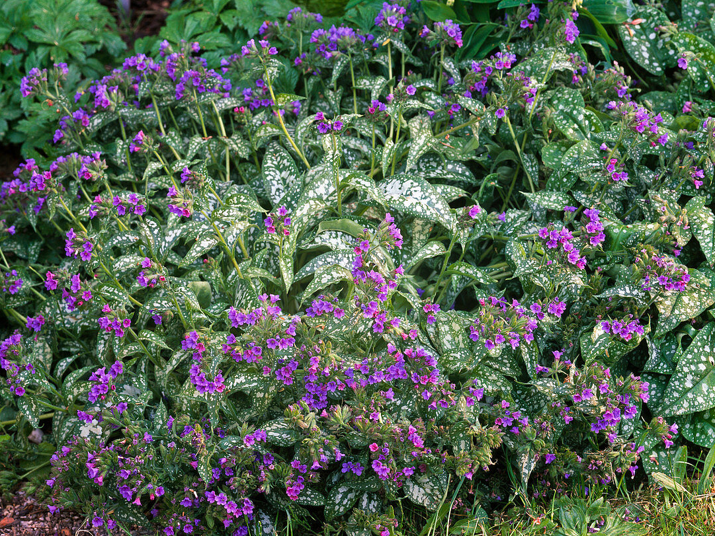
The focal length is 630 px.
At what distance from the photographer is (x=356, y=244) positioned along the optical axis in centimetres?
224

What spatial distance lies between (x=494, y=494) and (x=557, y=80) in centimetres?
191

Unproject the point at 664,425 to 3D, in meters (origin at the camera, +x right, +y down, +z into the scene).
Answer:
(1.02, 0.53, 2.09)

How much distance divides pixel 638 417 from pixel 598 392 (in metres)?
0.31

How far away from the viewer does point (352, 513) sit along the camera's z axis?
2.12 m

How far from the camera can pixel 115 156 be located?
116 inches

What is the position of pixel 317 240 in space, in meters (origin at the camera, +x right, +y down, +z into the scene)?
(-0.14, -0.10, 2.28)

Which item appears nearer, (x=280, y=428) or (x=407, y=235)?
(x=280, y=428)

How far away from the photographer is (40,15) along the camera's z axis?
11.4ft

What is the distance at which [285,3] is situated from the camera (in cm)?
341

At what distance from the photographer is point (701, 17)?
3179mm

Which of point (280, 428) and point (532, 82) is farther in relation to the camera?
point (532, 82)

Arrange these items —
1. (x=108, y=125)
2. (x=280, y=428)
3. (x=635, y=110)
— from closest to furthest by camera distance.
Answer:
(x=280, y=428) < (x=635, y=110) < (x=108, y=125)

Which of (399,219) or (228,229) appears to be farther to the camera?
(399,219)

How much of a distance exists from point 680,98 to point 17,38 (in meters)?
3.51

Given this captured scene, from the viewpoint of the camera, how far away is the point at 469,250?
2.65m

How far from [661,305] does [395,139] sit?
1321 millimetres

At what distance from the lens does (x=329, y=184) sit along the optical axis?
2409 millimetres

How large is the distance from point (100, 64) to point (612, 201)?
9.52 feet

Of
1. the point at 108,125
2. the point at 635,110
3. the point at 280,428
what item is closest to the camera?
the point at 280,428

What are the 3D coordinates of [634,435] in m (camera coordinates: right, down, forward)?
(0.99, 0.60, 2.23)

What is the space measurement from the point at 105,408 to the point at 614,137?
2183 mm

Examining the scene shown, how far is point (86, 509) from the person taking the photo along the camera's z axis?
2120mm
